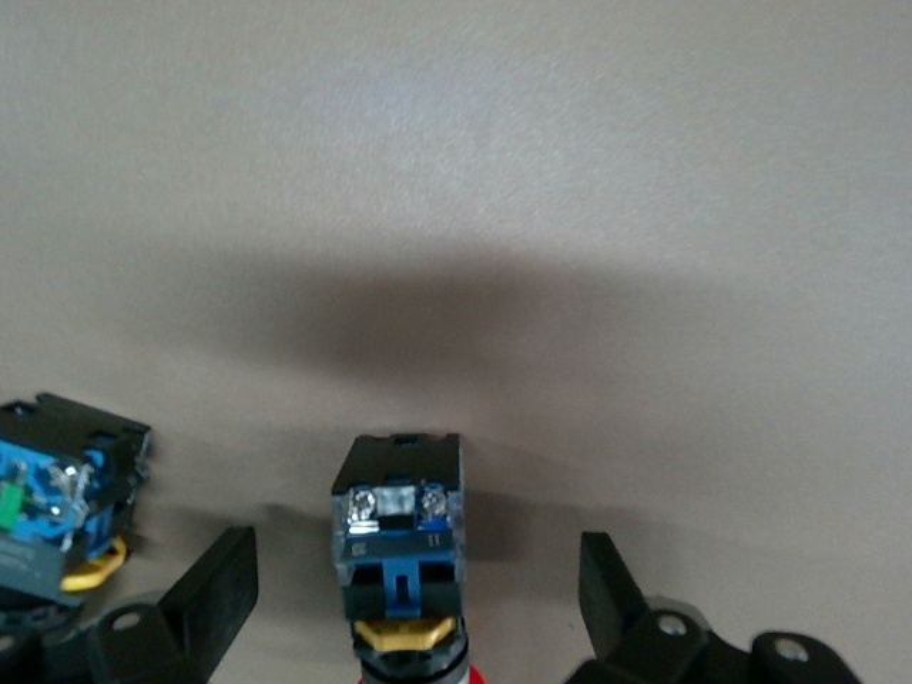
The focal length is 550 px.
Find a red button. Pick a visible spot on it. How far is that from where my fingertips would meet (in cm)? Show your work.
Where the fingertips would meet: pixel (423, 544), depth ≈ 16.4 cm
Red button: pixel (401, 530), depth ≈ 12.6 cm
Ahead = object depth - fingertip depth = 12.6 - 16.4 = -3.8 cm
Right of the fingertips ≈ -0.3 cm
Down from the fingertips ≈ -1.7 cm
Straight-line distance = √(ahead² + right² + down²) = √((-3.8)² + (-0.3)² + (-1.7)²) = 4.2 cm
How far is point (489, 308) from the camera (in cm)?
14.8
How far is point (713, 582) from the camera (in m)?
0.163
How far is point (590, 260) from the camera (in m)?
0.145
